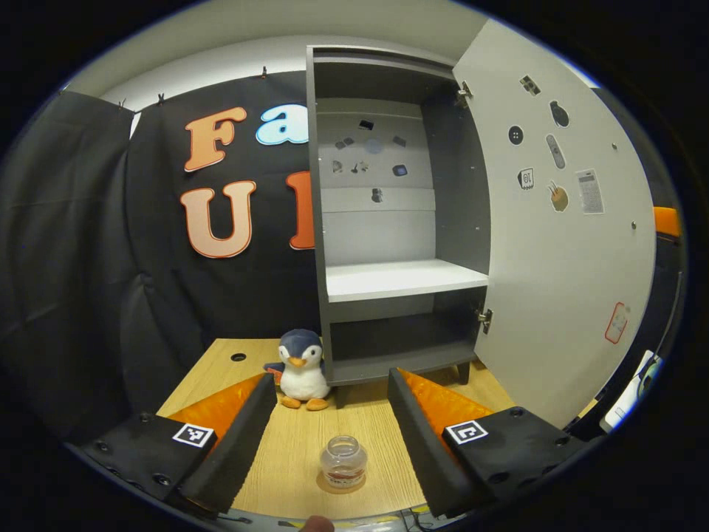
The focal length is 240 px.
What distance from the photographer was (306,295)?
853 millimetres

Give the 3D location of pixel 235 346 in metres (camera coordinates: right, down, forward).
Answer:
(-0.443, 0.352, 0.767)

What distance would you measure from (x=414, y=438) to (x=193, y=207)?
38.69 inches

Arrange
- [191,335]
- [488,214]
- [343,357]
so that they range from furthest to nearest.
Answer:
[191,335], [343,357], [488,214]

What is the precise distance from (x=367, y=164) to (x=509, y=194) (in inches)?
16.47

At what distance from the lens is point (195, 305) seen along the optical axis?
818 mm

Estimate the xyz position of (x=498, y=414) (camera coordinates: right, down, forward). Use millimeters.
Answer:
(68, 74, 71)

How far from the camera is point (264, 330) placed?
87.1 centimetres

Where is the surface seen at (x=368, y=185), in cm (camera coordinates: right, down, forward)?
(4.6, -26.6, 64.9)

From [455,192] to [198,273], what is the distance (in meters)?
0.954

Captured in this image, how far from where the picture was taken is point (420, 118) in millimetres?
625

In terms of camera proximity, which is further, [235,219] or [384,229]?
[235,219]

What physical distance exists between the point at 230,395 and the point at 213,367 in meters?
0.710

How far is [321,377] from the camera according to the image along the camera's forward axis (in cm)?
48.9

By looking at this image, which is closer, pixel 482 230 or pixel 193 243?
pixel 482 230

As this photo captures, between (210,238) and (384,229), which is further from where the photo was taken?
(210,238)

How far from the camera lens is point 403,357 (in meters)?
0.496

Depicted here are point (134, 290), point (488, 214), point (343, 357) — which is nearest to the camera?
point (488, 214)

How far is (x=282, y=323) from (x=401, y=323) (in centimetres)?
47.1

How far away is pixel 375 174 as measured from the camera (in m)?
0.646

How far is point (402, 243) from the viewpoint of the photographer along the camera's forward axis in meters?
0.693

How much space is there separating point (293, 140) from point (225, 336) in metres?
0.950

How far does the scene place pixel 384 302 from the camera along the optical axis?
2.300ft
